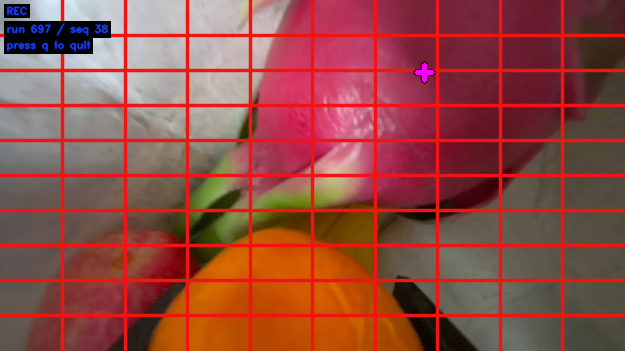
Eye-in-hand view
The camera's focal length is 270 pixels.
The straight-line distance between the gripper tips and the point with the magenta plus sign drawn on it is 7.9 centimeters.
